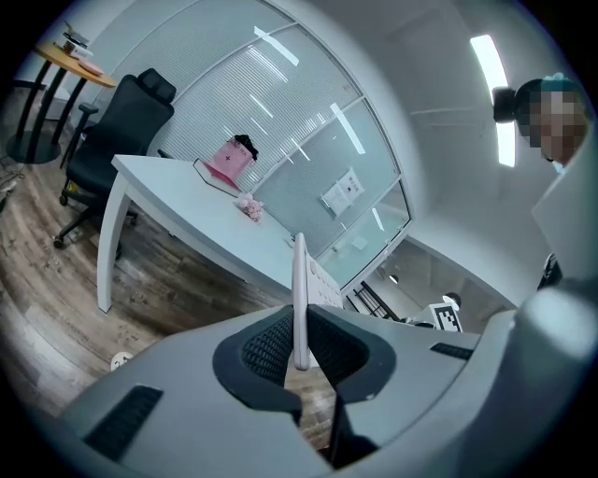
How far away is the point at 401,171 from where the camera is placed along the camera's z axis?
1601 millimetres

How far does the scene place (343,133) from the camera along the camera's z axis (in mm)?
1242

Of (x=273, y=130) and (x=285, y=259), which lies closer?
(x=285, y=259)

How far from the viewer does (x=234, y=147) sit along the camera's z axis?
33.20 inches

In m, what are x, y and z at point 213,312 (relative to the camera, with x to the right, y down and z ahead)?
(-0.659, 0.571, 0.926)

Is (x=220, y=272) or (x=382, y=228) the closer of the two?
(x=220, y=272)

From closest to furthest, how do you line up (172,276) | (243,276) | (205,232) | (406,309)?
(205,232) < (243,276) < (172,276) < (406,309)

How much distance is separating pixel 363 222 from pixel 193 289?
202.5 centimetres

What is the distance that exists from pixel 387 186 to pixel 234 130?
188.8cm

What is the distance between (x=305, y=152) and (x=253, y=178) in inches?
21.61

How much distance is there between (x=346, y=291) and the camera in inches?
92.85

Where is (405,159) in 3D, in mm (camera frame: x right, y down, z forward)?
(1493, -1122, 1553)

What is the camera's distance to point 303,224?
5.106 ft

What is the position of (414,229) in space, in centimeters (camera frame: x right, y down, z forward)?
(216.6, -18.0, 221.4)

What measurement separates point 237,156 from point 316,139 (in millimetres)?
787

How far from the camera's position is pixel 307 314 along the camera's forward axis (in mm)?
100

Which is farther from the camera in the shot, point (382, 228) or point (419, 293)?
point (419, 293)

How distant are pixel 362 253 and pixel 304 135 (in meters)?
1.857

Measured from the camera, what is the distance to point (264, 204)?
134.2 cm

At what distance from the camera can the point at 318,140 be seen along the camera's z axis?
121.2 centimetres

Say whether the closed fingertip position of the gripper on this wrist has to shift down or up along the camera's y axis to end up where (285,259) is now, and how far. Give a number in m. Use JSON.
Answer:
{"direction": "down", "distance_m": 0.046}

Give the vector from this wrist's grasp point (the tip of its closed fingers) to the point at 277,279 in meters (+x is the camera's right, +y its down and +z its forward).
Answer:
(-0.076, 0.081, 0.340)

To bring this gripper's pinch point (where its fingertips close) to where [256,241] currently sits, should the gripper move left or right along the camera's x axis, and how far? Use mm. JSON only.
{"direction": "left", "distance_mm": 181}

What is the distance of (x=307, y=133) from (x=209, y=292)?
1680 millimetres

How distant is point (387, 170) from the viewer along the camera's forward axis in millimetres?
1569

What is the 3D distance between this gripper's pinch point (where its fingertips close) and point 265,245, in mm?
534

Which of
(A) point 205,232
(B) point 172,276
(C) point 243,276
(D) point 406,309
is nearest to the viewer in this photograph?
(A) point 205,232
